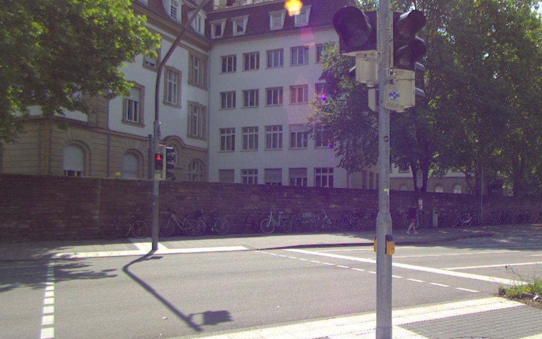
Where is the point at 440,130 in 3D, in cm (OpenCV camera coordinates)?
(986, -223, 2652)

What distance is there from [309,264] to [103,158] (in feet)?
85.9

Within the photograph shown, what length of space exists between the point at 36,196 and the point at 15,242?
91.8 inches

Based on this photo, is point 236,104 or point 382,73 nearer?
point 382,73

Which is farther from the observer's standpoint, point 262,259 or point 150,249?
point 150,249

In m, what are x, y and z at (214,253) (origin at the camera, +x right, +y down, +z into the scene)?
(-1.58, 2.32, 13.87)

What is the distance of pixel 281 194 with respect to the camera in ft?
77.9

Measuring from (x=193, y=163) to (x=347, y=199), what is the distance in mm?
20096

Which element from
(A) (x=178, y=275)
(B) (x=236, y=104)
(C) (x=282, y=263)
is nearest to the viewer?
(A) (x=178, y=275)

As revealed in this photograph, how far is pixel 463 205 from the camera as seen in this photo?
3245 centimetres

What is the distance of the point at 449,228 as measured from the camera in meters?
25.3

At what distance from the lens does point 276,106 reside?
40.2 meters

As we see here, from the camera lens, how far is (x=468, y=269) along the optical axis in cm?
959

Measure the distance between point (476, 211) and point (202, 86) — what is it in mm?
25577

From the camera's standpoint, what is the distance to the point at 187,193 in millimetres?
21182

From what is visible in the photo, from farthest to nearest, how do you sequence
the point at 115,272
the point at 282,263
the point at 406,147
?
1. the point at 406,147
2. the point at 282,263
3. the point at 115,272

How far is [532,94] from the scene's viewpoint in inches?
1125

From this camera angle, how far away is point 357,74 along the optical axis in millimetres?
4989

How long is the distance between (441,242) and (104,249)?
39.7 feet

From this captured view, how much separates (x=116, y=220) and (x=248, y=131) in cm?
2756

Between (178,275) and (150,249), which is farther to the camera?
(150,249)

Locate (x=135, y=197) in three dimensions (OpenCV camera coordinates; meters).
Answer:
(-5.35, 1.11, 19.96)

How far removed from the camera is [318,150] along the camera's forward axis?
3799cm
